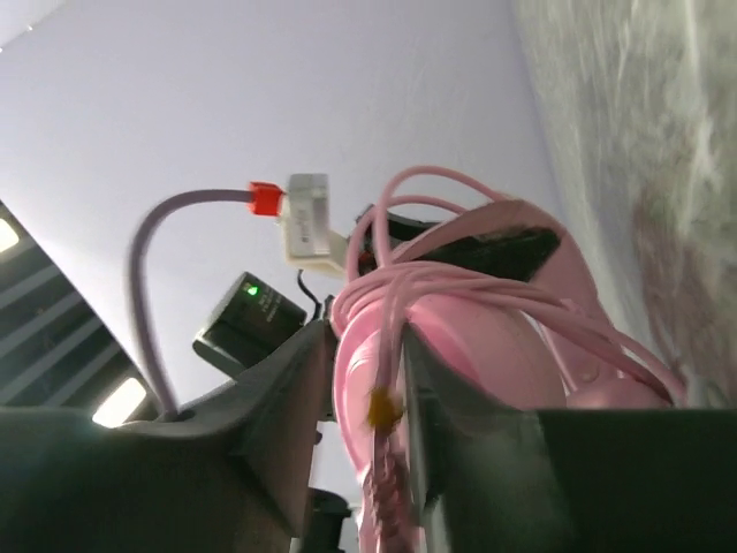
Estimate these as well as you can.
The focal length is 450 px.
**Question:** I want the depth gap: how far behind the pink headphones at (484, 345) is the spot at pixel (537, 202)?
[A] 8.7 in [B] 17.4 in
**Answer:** B

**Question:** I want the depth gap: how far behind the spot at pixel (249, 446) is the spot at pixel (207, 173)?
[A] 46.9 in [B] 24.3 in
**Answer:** B

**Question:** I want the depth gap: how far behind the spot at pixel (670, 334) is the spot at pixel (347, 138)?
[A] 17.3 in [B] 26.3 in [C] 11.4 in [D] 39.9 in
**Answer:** A

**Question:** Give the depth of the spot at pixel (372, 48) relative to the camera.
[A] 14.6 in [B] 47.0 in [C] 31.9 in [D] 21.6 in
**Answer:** D

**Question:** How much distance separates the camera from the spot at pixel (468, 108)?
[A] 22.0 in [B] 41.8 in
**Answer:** A

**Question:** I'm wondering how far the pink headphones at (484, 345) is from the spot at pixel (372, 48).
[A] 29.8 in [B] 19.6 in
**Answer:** B

